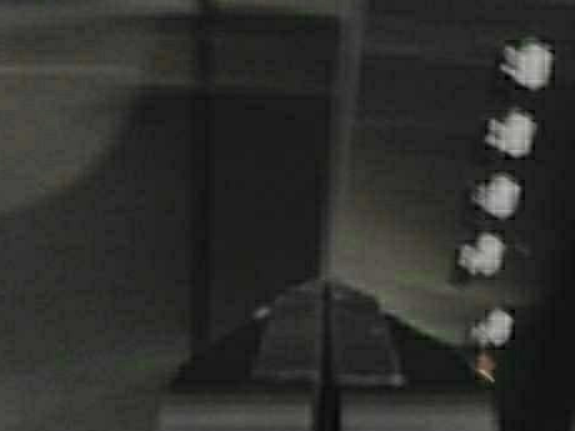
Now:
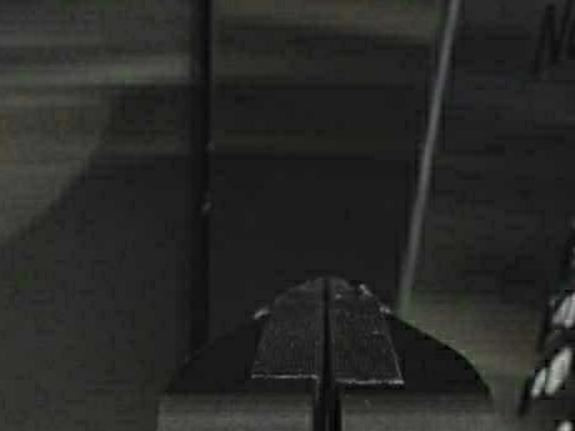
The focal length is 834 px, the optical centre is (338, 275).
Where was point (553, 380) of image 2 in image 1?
[485, 265]
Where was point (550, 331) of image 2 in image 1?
[477, 217]
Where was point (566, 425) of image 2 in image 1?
[506, 316]
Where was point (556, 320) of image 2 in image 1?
[482, 208]
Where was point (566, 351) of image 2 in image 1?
[496, 242]
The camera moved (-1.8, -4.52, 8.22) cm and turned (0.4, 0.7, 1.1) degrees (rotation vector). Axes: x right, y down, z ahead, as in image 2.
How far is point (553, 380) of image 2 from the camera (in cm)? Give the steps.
Match in image 1: (485, 265)
Lens distortion: small
Without the rotation = (485, 265) rotated by (-0.4, -0.7, -1.1) degrees = (474, 268)
Disparity in y = 268 − 380 = -112 px
Pixels from centre = 268 − 275 = -7 px
Depth = (focal length × move down − pixels from centre × move ahead) / disparity = (834 × (-4.52) − (-7) × 8.22) / (-112) = (-3769.68 − (-57.54)) / (-112) = -3712.14 / (-112) = 33.1 cm
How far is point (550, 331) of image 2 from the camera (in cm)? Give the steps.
Match in image 1: (477, 217)
Lens distortion: small
Without the rotation = (477, 217) rotated by (-0.4, -0.7, -1.1) degrees = (465, 220)
Disparity in y = 220 − 331 = -111 px
Pixels from centre = 220 − 275 = -55 px
Depth = (focal length × move down − pixels from centre × move ahead) / disparity = (834 × (-4.52) − (-55) × 8.22) / (-111) = (-3769.68 − (-452.1)) / (-111) = -3317.58 / (-111) = 29.9 cm
